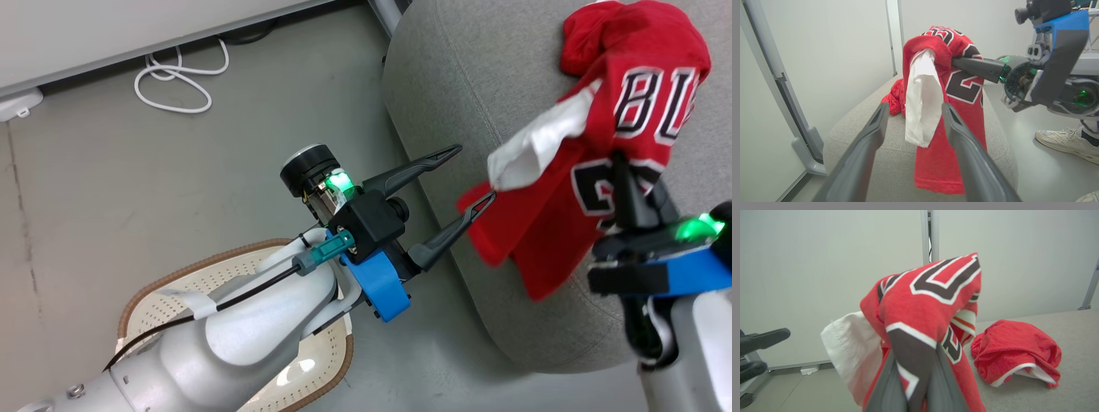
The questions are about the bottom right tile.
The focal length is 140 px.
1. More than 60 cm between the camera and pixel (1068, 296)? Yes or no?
yes
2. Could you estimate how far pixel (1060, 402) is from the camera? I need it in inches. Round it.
8 in
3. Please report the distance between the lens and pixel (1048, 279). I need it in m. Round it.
0.77 m
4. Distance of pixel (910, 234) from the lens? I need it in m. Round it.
0.60 m
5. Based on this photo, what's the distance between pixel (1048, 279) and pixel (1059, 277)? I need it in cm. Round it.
8 cm
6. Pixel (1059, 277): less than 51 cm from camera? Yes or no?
no
